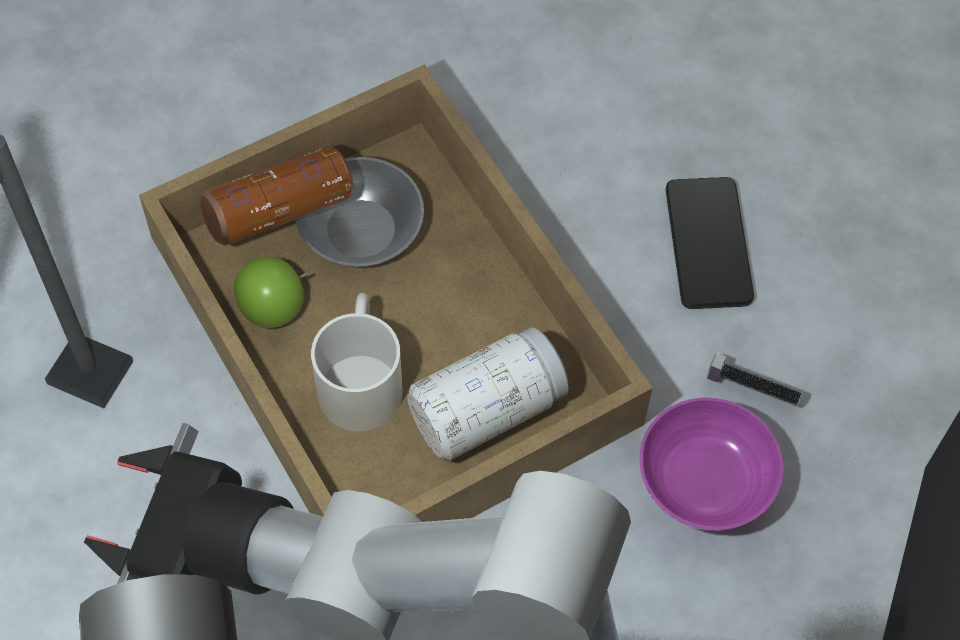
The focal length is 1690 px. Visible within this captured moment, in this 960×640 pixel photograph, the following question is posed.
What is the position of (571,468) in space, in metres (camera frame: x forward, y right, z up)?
(1.505, 0.081, -0.132)

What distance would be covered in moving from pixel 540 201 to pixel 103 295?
42.5cm

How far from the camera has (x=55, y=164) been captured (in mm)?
1653

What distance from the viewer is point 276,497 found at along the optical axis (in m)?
1.14

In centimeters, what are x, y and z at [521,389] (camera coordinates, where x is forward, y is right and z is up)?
(146.5, 3.6, -6.0)

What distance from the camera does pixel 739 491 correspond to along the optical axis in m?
1.49

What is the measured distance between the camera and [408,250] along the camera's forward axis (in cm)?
160.8

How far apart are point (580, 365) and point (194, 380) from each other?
0.35m

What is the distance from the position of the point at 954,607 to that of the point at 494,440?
53.0 cm

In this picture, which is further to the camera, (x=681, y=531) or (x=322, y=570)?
(x=681, y=531)

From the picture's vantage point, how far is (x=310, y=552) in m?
1.09

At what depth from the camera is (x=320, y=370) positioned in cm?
151.5

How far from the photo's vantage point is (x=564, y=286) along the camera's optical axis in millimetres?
1508

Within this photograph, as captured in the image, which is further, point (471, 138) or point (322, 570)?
point (471, 138)

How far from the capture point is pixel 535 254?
1.54 m

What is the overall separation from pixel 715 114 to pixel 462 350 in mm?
369
